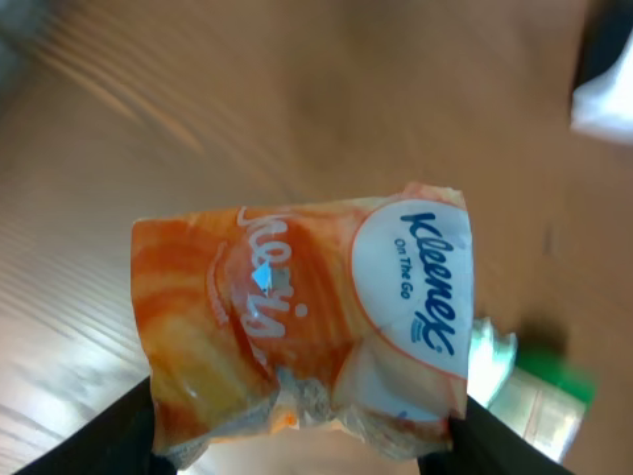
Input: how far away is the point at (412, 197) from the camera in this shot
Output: approximately 85 mm
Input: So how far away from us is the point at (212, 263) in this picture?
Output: approximately 80 mm
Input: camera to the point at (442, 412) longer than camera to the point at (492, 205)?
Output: no
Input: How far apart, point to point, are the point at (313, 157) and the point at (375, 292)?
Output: approximately 294 mm
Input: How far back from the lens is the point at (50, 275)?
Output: approximately 318 mm
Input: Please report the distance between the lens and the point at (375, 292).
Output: approximately 77 mm
